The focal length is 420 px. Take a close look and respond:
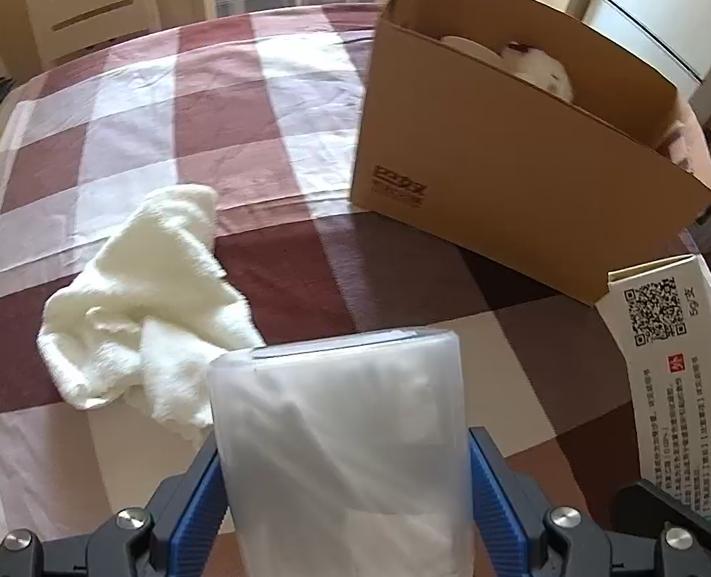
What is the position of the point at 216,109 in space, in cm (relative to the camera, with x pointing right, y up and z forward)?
(-14.2, 18.8, 38.8)

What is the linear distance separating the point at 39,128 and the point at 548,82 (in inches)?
21.13

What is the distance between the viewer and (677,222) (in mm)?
207

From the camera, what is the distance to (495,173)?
250 millimetres

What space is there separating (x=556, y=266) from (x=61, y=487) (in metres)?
0.401

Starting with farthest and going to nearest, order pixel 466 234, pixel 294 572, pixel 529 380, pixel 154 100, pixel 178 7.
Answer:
1. pixel 178 7
2. pixel 154 100
3. pixel 466 234
4. pixel 529 380
5. pixel 294 572

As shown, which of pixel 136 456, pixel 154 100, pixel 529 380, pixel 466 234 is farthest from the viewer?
pixel 154 100

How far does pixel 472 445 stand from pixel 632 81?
1.135 feet

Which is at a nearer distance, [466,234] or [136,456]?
[136,456]

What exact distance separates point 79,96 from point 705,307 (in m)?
0.593

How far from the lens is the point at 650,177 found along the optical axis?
0.629ft

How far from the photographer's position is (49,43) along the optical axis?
771 mm

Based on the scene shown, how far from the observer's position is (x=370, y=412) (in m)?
0.091

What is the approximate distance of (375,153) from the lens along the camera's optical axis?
28.1cm

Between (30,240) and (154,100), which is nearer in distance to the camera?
(30,240)

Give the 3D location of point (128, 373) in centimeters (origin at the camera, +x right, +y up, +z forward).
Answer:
(-13.7, -4.9, 22.2)

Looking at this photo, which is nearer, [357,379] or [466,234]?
[357,379]

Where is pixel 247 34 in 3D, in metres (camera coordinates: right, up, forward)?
(-0.140, 0.339, 0.467)

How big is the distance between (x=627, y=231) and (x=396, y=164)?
0.166 m

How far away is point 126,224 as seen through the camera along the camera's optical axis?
257 millimetres

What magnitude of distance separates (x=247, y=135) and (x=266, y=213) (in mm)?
102

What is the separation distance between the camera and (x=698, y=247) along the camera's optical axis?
0.384 meters

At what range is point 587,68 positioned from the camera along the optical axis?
11.24 inches
